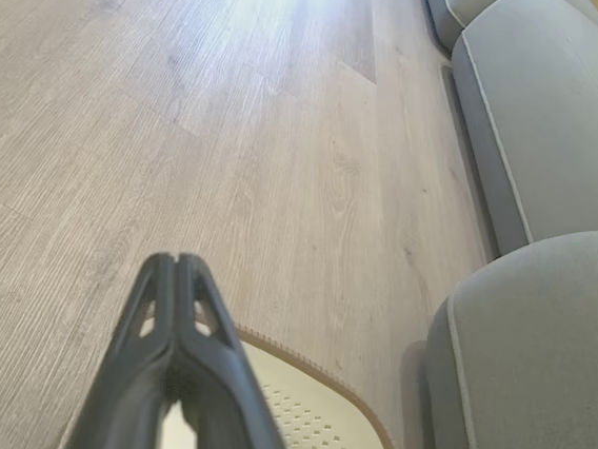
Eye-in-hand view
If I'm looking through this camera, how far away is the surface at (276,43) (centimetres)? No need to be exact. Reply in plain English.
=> Looking through the camera, the surface at (276,43) is about 122cm away.
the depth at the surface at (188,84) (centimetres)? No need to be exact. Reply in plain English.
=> From the lens, the surface at (188,84) is about 91cm away.
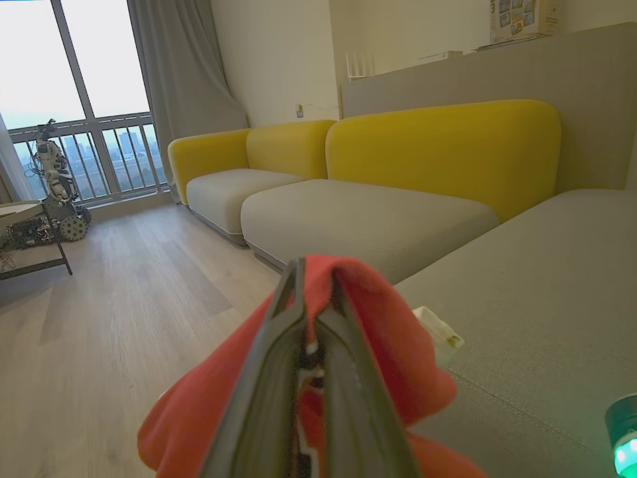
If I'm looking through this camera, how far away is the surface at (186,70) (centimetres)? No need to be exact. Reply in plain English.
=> Looking through the camera, the surface at (186,70) is about 320cm away.
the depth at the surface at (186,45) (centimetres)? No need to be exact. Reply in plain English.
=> From the lens, the surface at (186,45) is about 314cm away.
